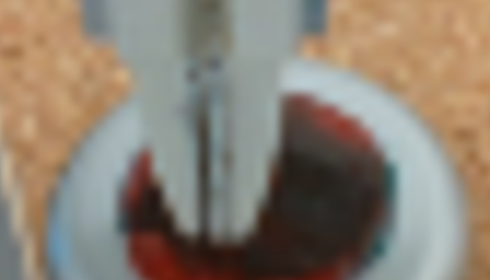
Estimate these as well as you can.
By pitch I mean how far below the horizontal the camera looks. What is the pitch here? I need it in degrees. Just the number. 50
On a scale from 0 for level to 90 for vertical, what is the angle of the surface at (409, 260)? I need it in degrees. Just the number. 13
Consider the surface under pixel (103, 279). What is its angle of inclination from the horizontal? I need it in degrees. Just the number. 21
